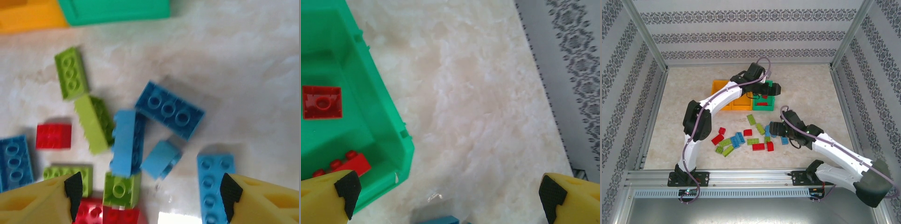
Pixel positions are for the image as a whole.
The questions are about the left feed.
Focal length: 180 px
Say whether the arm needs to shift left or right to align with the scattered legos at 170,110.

Right.

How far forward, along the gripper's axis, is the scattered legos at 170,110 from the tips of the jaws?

About 9.4 cm.

